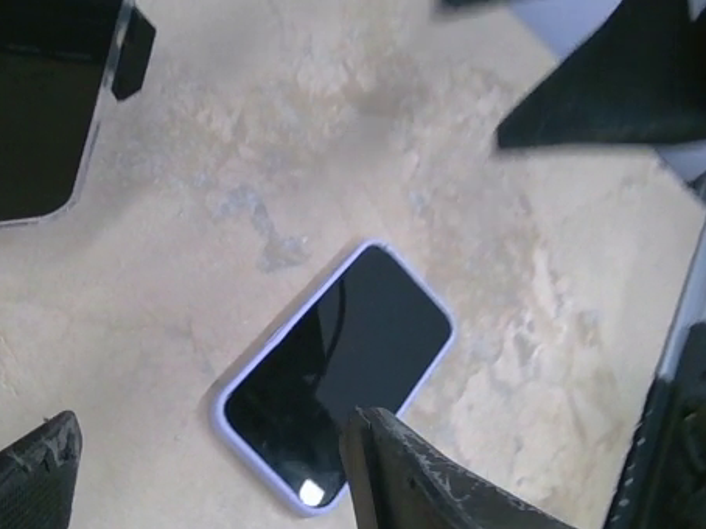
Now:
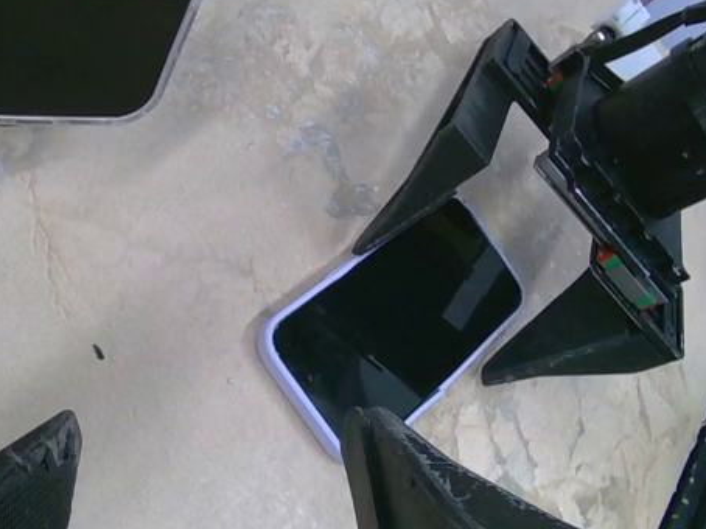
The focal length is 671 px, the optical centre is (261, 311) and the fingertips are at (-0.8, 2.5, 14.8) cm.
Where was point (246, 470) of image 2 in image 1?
[198, 521]
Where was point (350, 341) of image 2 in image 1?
[292, 389]
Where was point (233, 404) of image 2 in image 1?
[181, 459]
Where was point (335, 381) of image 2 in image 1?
[279, 429]
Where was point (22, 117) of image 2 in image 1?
out of view
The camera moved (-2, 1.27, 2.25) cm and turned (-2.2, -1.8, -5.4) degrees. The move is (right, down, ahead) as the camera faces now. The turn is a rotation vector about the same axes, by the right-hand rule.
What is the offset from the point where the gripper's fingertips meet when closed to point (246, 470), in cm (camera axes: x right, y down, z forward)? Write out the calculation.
Same point in image 1: (198, 521)
Lens distortion: small
Without the rotation = (198, 521) rotated by (2.2, 1.8, 5.4) degrees = (202, 487)
Parallax in x = 202 − 246 = -44 px
Pixels from centre = 202 − 261 = -59 px
Depth = (focal length × move right − pixels from centre × move ahead) / parallax = (671 × (-2) − (-59) × 2.25) / (-44) = (-1342 − (-132.75)) / (-44) = -1209.25 / (-44) = 27.5 cm
Right of the camera = (x − centre x) × depth / focal length = (246 − 261) × 27.5 / 671 = -0.6 cm
Down from the camera = (y − centre y) × depth / focal length = (470 − 311) × 27.5 / 671 = 6.5 cm
From the fingertips = (right, down, depth) − fingertips = (-0.6, 6.5, 27.5) − (-0.8, 2.5, 14.8) = (0.2, 4.0, 12.7) cm
Between the fingers? no
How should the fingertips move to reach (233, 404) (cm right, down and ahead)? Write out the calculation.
Same point in image 1: (181, 459)
Lens distortion: small
Without the rotation = (181, 459) rotated by (2.2, 1.8, 5.4) degrees = (191, 425)
Parallax in x = 191 − 233 = -42 px
Pixels from centre = 191 − 261 = -70 px
Depth = (focal length × move right − pixels from centre × move ahead) / parallax = (671 × (-2) − (-70) × 2.25) / (-42) = (-1342 − (-157.5)) / (-42) = -1184.5 / (-42) = 28.2 cm
Right of the camera = (x − centre x) × depth / focal length = (233 − 261) × 28.2 / 671 = -1.2 cm
Down from the camera = (y − centre y) × depth / focal length = (404 − 311) × 28.2 / 671 = 3.9 cm
From the fingertips = (right, down, depth) − fingertips = (-1.2, 3.9, 28.2) − (-0.8, 2.5, 14.8) = (-0.4, 1.4, 13.4) cm
Between the fingers? no
